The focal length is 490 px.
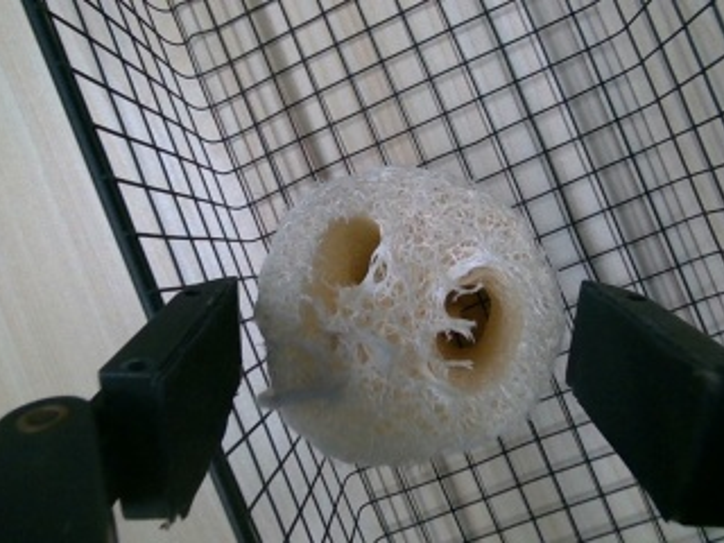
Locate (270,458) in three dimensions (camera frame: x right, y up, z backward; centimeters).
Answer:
(-3.5, -7.1, -18.6)

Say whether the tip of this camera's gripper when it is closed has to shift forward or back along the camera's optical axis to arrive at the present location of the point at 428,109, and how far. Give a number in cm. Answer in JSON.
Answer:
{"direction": "forward", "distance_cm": 6.0}

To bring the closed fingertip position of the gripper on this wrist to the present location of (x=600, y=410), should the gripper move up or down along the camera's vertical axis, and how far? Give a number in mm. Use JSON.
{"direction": "down", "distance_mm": 18}

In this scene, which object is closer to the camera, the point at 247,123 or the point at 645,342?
the point at 645,342

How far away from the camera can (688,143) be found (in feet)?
0.533

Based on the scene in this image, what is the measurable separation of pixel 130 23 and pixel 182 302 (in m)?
0.150

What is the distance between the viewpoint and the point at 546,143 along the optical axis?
168 mm

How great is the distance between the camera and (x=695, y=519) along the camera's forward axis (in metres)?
0.068

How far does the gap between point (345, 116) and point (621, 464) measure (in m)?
0.155

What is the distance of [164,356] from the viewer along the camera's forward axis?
0.068m

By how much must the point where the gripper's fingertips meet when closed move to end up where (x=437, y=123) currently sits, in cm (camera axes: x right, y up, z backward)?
(1.9, 5.8, -6.0)

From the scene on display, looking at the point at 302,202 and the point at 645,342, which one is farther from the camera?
the point at 302,202

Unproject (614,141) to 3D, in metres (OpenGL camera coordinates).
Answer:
(0.085, 0.044, -0.165)

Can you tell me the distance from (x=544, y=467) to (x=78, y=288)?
0.187 m

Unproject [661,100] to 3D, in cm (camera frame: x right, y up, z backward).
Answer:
(9.9, 5.7, -16.3)

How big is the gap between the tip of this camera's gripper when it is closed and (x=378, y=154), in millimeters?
79

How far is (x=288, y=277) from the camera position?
0.097m

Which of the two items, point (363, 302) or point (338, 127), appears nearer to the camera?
point (363, 302)

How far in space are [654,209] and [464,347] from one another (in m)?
0.108

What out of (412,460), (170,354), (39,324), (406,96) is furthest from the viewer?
(39,324)

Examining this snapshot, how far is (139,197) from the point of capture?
18.7cm

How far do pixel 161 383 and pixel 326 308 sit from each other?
39 mm

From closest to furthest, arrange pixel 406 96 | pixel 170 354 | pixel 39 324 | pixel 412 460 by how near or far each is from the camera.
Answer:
pixel 170 354 → pixel 412 460 → pixel 406 96 → pixel 39 324

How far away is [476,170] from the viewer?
0.562 feet

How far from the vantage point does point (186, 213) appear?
0.606 ft

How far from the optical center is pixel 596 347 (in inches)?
3.51

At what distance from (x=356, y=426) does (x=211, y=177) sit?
0.122 meters
